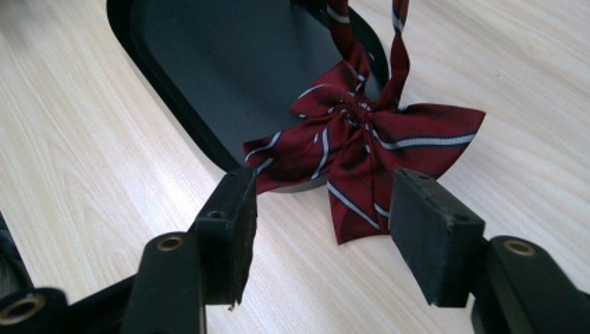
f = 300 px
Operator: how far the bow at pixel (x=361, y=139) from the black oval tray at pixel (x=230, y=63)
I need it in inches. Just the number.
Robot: 5.8
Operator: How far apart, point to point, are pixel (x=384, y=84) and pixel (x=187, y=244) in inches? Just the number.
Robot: 8.2
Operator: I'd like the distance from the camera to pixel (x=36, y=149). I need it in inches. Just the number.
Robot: 11.3
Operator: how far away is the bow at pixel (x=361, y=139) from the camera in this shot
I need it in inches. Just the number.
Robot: 7.6
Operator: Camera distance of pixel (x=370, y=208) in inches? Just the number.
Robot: 7.6
